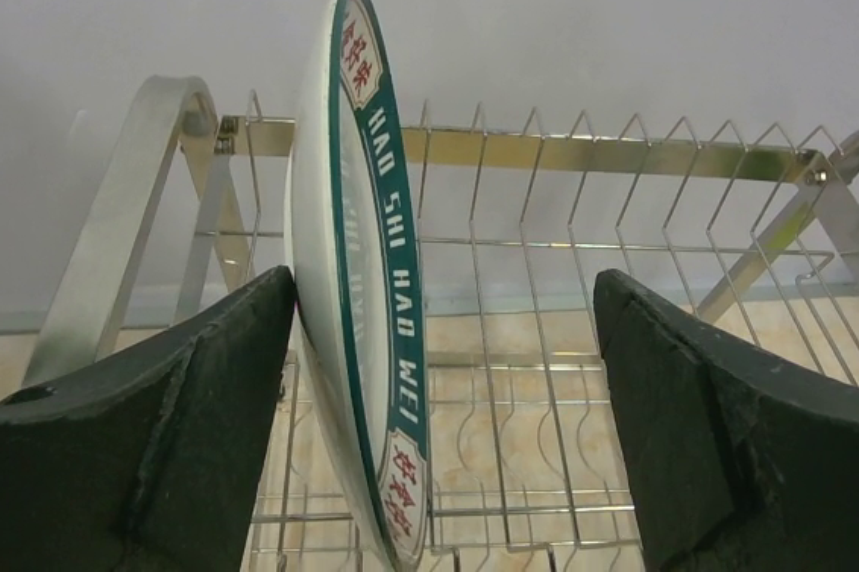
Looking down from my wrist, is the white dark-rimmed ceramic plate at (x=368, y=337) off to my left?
Yes
